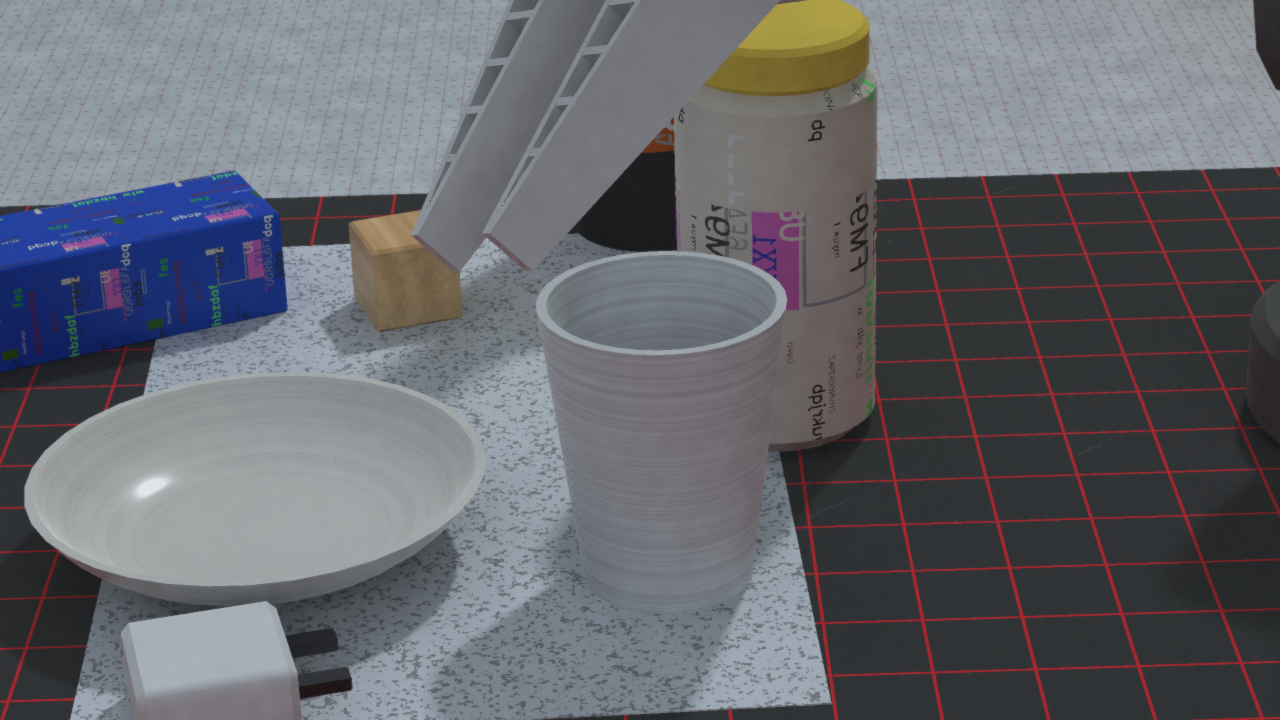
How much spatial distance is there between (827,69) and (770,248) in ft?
0.195

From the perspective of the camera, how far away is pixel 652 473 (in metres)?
0.836

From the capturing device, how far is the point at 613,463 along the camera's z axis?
0.838 meters

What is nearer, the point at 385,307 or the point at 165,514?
the point at 165,514

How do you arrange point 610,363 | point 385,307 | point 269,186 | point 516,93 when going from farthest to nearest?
point 269,186, point 385,307, point 610,363, point 516,93

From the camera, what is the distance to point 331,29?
13.359 feet

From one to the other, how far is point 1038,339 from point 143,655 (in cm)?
36.3

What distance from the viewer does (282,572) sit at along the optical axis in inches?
34.76

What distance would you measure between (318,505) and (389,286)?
0.138 m

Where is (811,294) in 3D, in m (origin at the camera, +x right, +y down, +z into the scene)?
(0.054, -0.021, 0.925)

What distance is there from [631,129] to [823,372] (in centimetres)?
35.0

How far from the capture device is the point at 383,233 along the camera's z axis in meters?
1.046

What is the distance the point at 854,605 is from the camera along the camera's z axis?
865mm

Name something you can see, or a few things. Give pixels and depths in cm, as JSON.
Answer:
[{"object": "cup", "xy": [664, 420], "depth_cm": 82.6}, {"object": "jar", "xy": [795, 201], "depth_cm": 91.0}]

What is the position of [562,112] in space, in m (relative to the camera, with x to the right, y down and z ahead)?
(-0.016, -0.050, 0.598)

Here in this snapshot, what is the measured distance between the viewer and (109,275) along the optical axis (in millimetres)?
1027

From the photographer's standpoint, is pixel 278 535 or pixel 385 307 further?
pixel 385 307

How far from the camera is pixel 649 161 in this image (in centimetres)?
108.8
